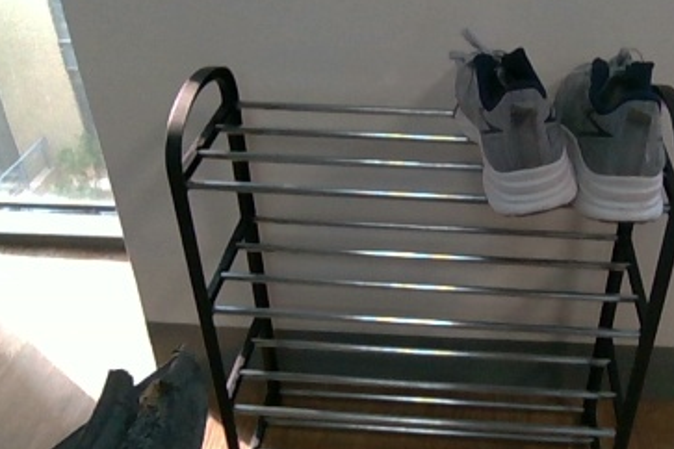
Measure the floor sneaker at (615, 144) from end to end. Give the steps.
True span ≈ 14.6 cm
Edge pixels: (600, 60), (630, 219)
Span in pixels = √((630 - 600)² + (219 - 60)²) = 162 px
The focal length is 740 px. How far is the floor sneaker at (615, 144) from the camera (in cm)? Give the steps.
Depth = focal length · true span / span in pixels = 740 · 14.6 / 162 = 66.7 cm
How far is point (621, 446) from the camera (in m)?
0.855
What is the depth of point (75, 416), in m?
1.126
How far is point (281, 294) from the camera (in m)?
1.004
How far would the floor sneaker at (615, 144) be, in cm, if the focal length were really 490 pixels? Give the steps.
Depth = focal length · true span / span in pixels = 490 · 14.6 / 162 = 44.2 cm
